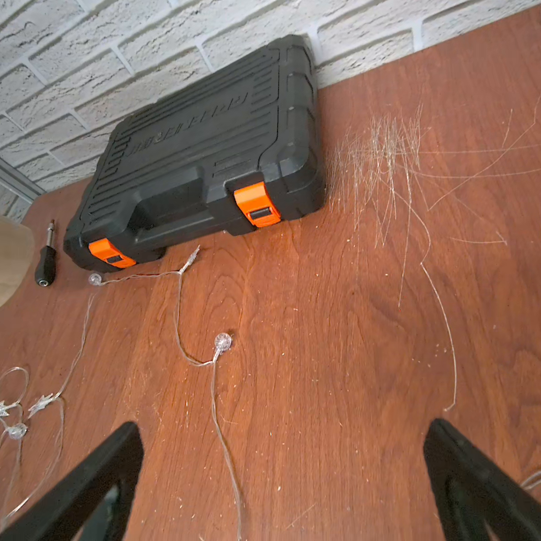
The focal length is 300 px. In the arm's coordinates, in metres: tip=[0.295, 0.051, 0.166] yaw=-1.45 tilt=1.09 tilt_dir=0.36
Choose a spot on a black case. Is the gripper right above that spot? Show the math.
Black case: pixel (229, 134)
Where the gripper would land: (377, 461)
Offset right in the image ≈ -0.111 m
Offset up in the image ≈ 0.309 m
Image right, in the arm's axes = (cos(yaw), sin(yaw)) = (cos(-1.45), sin(-1.45)) = (0.121, -0.993)
Image up, in the arm's axes = (-sin(yaw), cos(yaw)) = (0.993, 0.121)
Move = offset right × image right + offset up × image up = -0.111 × (0.121, -0.993) + 0.309 × (0.993, 0.121) = (0.293, 0.148) m
New position = tip + move = (0.295, 0.051) + (0.293, 0.148) = (0.588, 0.199) m
Distance to move = √(0.293² + 0.148²) = 0.328 m
Lined up (within 0.02 m)? 0.328 ≥ 0.02, so no
